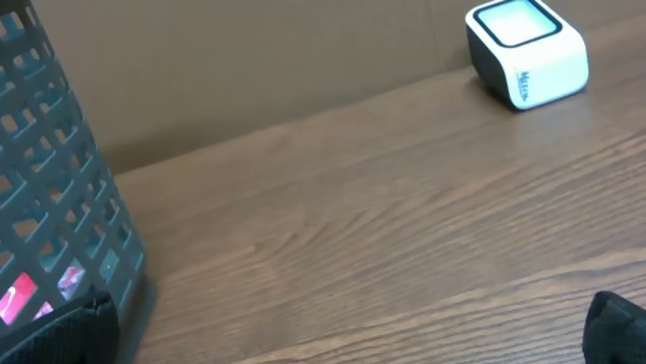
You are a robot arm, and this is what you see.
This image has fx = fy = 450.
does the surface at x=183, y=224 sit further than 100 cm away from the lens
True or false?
false
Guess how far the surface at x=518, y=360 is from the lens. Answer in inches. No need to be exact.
10 in
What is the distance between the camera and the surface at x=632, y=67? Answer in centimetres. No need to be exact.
47 cm
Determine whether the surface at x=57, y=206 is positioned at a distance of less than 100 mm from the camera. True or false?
false
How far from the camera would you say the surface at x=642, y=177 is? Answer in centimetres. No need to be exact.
33 cm
